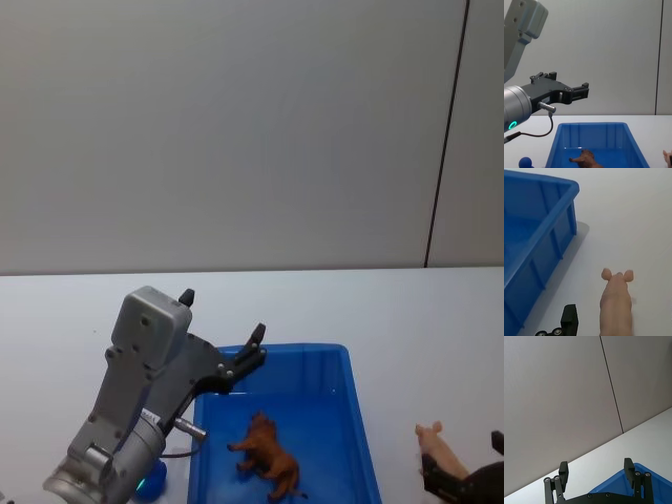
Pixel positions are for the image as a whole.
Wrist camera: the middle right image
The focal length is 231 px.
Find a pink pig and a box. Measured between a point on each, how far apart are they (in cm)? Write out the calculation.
Pink pig: at (615, 314), depth ≈ 18.4 cm
Box: at (521, 175), depth ≈ 29.4 cm
Gap across the image ≈ 19.1 cm
Depth gap = 29.4 - 18.4 = 11.0 cm
Straight-line distance = sqrt(gap across the image^2 + depth gap^2) = sqrt(19.1^2 + 11.0^2) = 22.0 cm
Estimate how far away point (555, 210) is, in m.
0.249
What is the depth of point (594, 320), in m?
0.239
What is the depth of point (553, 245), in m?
0.259
